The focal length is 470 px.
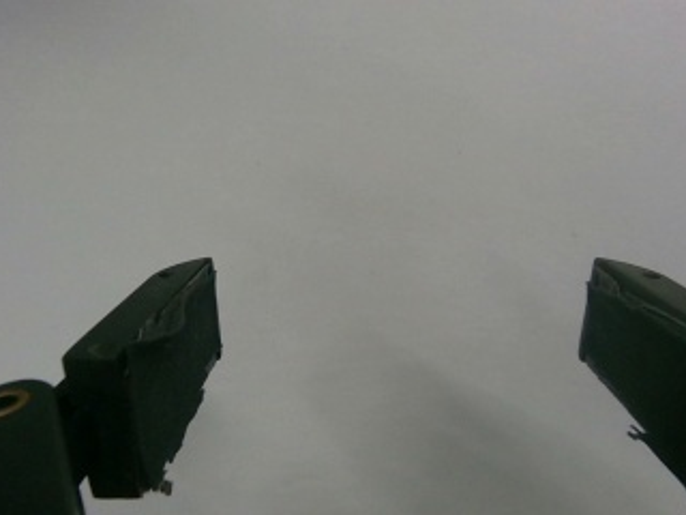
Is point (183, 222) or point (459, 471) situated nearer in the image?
point (459, 471)

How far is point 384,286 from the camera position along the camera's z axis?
14.8 centimetres

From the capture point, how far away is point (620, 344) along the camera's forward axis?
0.080 meters

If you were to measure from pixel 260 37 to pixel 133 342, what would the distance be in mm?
189

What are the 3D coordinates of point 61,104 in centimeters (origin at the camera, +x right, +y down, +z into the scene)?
(-11.2, -6.1, 18.9)

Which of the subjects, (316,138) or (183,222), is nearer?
(183,222)

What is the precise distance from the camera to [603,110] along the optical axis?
0.199 metres

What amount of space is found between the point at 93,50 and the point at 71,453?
0.200m

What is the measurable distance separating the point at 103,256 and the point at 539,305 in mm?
140

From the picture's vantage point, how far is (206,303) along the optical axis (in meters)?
0.092

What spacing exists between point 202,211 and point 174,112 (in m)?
0.053

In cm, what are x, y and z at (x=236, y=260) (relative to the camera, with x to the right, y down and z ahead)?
(-3.4, 0.1, 15.2)

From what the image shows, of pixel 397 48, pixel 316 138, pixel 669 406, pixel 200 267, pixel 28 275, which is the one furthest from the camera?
pixel 397 48

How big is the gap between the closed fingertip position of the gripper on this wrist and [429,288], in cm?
4.0

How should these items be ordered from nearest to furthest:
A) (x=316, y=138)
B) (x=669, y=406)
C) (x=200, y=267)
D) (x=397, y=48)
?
1. (x=669, y=406)
2. (x=200, y=267)
3. (x=316, y=138)
4. (x=397, y=48)

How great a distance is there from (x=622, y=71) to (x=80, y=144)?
239 mm

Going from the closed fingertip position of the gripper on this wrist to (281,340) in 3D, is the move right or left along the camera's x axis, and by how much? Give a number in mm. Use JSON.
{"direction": "left", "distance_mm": 31}

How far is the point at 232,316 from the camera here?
142 millimetres

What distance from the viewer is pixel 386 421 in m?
0.126

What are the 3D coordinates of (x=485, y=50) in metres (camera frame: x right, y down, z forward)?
(0.068, -0.099, 0.220)

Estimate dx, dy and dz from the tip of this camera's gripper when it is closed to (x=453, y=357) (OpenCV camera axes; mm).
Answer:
(20, 23, 24)

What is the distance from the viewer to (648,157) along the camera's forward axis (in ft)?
0.606

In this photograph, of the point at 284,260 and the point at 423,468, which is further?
the point at 284,260

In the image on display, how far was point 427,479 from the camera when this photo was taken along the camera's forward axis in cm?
11.9

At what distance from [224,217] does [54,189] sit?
0.061 m

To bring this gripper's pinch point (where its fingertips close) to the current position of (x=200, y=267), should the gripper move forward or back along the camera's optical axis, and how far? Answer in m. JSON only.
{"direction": "back", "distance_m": 0.021}

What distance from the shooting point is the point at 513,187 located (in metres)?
0.173
